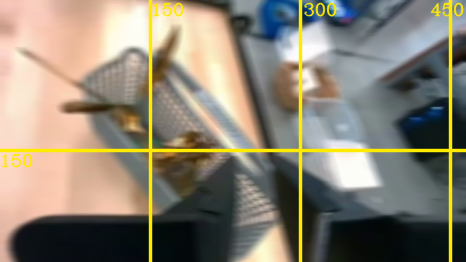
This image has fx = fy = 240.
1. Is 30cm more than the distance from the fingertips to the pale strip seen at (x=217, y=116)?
yes
